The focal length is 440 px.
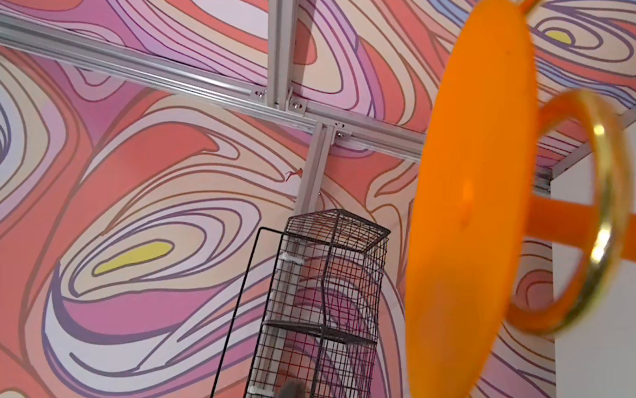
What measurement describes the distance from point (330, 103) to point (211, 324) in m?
0.348

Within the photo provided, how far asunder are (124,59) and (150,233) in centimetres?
26.5

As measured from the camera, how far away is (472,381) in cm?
7.1

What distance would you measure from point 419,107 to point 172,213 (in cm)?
39.2

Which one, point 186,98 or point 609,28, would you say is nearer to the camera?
point 609,28

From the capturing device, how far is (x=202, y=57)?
67.8cm

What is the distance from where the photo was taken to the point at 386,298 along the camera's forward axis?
2.131ft

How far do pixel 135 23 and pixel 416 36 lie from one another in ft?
1.343

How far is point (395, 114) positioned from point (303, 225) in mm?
219

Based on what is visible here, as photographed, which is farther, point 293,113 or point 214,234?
point 293,113

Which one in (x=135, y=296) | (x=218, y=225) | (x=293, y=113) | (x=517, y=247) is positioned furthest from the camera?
(x=293, y=113)

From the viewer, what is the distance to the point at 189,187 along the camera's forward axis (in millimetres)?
671

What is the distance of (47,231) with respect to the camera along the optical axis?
631 mm

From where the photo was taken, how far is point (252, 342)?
0.608m

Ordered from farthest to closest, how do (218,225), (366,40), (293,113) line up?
(293,113), (218,225), (366,40)

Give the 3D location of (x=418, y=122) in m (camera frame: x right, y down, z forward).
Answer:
(0.163, -0.116, 0.686)

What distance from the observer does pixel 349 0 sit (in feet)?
1.694

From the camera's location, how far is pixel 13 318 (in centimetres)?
59.4

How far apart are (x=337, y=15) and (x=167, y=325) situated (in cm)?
43.4

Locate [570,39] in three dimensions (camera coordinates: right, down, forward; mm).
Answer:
(297, -175, 472)

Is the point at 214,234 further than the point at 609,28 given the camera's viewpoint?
Yes

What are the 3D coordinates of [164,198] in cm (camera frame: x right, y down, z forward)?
(-21.9, -0.5, 66.1)

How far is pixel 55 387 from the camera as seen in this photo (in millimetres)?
575
